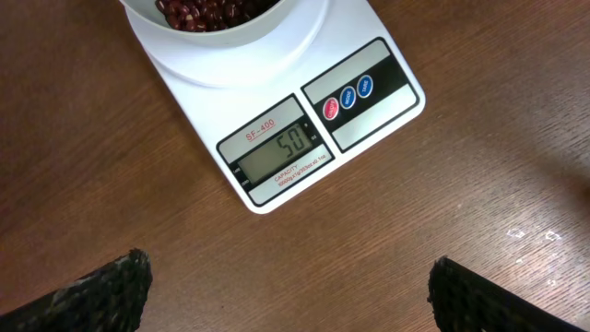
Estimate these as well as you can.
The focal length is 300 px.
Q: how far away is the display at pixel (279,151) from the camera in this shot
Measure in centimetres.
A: Looks like 21.4 cm.
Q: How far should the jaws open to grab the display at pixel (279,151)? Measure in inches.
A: The display at pixel (279,151): about 0.8 in.
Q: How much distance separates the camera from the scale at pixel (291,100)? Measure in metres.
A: Somewhere near 0.211 m.
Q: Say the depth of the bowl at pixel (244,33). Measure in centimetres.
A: It's 16.5 cm away.
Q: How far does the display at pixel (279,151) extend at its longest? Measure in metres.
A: I'd say 0.051 m.
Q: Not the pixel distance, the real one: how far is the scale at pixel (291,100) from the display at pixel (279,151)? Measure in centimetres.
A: Straight line: 3.7 cm.
